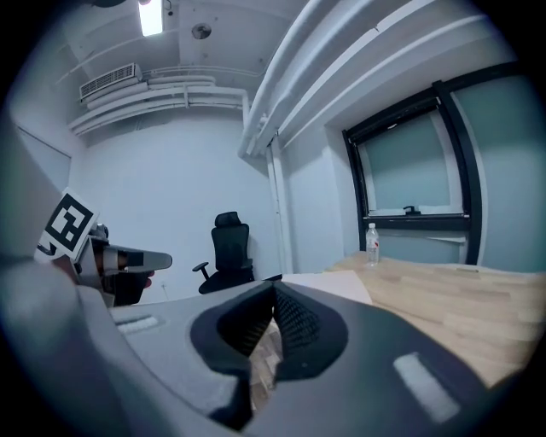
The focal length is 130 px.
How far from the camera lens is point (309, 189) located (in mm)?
1343

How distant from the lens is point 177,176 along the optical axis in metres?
1.470

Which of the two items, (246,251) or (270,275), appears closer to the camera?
(246,251)

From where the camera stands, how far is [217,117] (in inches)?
65.97

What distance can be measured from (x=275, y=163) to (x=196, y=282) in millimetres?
1910

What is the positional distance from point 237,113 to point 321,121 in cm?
162.0

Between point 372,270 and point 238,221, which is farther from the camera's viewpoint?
point 238,221

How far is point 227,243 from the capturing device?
157.7 centimetres

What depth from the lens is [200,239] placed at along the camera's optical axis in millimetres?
1589

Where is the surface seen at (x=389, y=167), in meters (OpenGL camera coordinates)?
(0.960, 0.423, -0.812)

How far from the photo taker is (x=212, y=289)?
45.17 inches

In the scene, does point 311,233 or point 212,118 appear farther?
point 212,118

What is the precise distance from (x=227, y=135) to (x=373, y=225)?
2.166 meters

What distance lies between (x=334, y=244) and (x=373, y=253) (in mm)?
537

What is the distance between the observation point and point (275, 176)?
1.497m

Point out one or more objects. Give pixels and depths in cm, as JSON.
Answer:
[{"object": "folder", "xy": [328, 284], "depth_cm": 44.7}]

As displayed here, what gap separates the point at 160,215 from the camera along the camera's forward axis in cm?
138.3

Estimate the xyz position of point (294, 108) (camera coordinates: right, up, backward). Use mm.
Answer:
(218, 1131, -1080)
